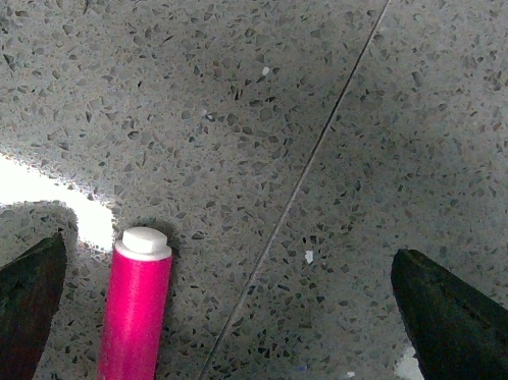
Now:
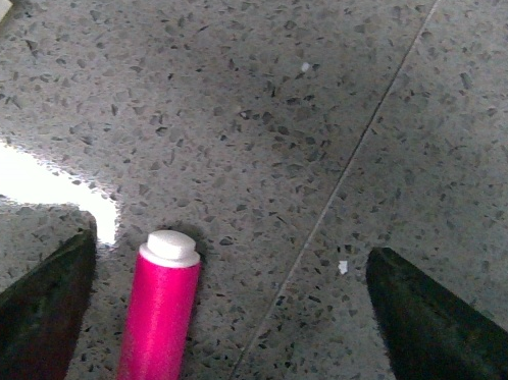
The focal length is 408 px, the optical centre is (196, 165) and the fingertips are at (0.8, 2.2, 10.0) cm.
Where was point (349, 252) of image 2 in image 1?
[314, 242]
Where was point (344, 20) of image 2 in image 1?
[300, 26]
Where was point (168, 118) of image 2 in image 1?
[139, 123]
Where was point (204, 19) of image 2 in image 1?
[169, 30]
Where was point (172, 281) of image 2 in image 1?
[146, 274]
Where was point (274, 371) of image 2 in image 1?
[248, 356]
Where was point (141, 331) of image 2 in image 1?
[119, 323]
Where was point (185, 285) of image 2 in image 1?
[158, 278]
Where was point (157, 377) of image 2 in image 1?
[135, 365]
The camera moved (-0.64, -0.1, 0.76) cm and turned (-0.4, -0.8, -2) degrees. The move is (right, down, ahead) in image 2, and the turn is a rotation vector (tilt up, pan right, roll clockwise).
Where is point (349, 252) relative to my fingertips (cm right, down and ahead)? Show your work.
Match in image 1: (314, 242)
Lens distortion: small
Without the rotation = (314, 242) rotated by (0.4, 0.8, 2) degrees = (317, 244)
Shift in x = 317 - 349 = -32 px
Pixels from centre = 317 - 196 = 121 px
Depth = (focal length × move right - pixels from centre × move ahead) / shift = (408 × (-0.64) - 121 × 0.76) / (-32) = (-261.12 - 91.96) / (-32) = -353.08 / (-32) = 11.0 cm
Right of the camera = (x - centre x) × depth / focal length = (349 - 196) × 11.0 / 408 = 4.1 cm
Down from the camera = (y - centre y) × depth / focal length = (252 - 165) × 11.0 / 408 = 2.3 cm
Offset = (right, down, depth) - fingertips = (4.1, 2.3, 11.0) - (0.8, 2.2, 10.0) = (3.3, 0.1, 1.0) cm
Between the fingers? maybe
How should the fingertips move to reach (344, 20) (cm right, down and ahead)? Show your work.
Match in image 1: (300, 26)
Lens distortion: small
Without the rotation = (300, 26) rotated by (0.4, 0.8, 2) degrees = (311, 26)
Shift in x = 311 - 344 = -33 px
Pixels from centre = 311 - 196 = 115 px
Depth = (focal length × move right - pixels from centre × move ahead) / shift = (408 × (-0.64) - 115 × 0.76) / (-33) = (-261.12 - 87.4) / (-33) = -348.52 / (-33) = 10.6 cm
Right of the camera = (x - centre x) × depth / focal length = (344 - 196) × 10.6 / 408 = 3.8 cm
Down from the camera = (y - centre y) × depth / focal length = (20 - 165) × 10.6 / 408 = -3.8 cm
Offset = (right, down, depth) - fingertips = (3.8, -3.8, 10.6) - (0.8, 2.2, 10.0) = (3.0, -6.0, 0.6) cm
Between the fingers? no
